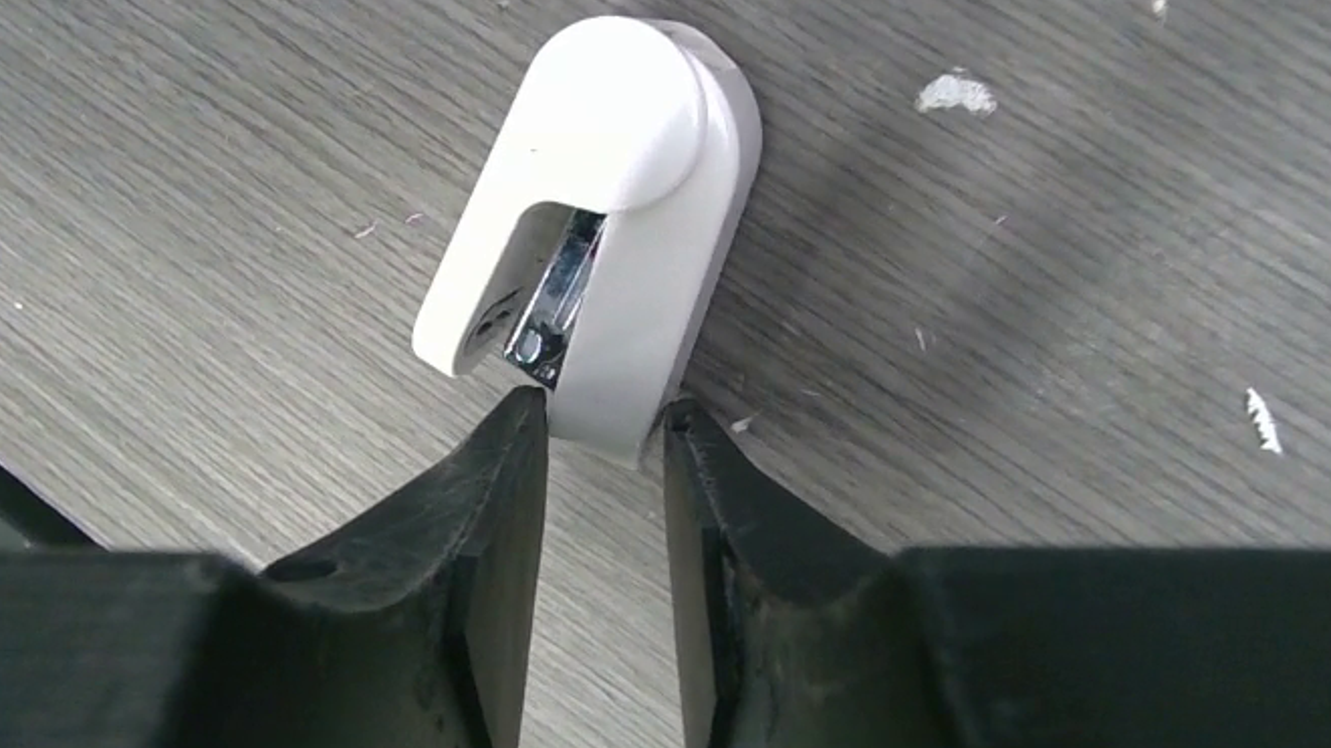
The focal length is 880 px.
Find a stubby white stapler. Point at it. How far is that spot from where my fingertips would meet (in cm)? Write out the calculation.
Where the fingertips would meet: at (602, 412), depth ≈ 14.9 cm
Stubby white stapler: at (599, 321), depth ≈ 12.7 cm
Forward = object depth − fingertip depth = 12.7 − 14.9 = -2.2 cm
Right of the fingertips ≈ 0.0 cm
Down from the fingertips ≈ -1.6 cm
Total distance = √(forward² + right² + down²) = √((-2.2)² + 0.0² + (-1.6)²) = 2.7 cm
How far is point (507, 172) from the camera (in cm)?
12.1
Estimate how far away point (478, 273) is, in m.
0.127
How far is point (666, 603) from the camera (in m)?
0.166
